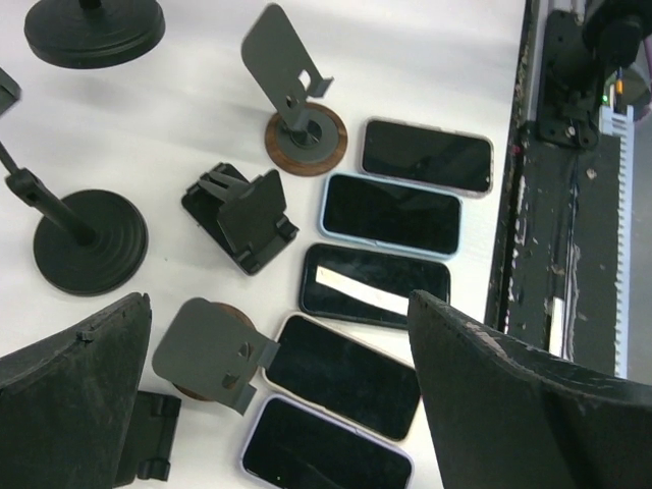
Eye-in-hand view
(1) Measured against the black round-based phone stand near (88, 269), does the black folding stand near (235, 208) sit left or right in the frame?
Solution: Right
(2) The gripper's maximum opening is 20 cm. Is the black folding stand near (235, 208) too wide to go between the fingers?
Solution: Nope
